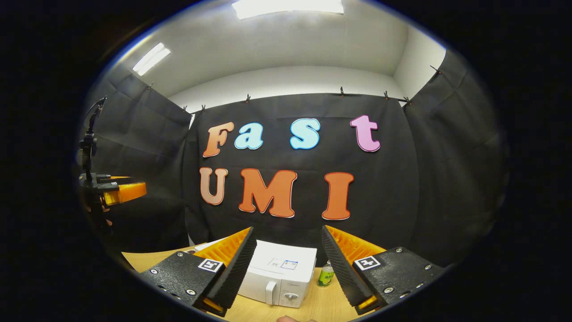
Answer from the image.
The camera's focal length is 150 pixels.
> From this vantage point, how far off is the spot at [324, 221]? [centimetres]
70.6 centimetres
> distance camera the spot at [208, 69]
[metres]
1.686 metres
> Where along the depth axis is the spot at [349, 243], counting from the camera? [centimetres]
9.8 centimetres
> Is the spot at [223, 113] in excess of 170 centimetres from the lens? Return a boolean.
false
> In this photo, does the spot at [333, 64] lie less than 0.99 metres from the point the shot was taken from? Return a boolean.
false
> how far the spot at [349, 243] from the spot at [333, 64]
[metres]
2.602 metres
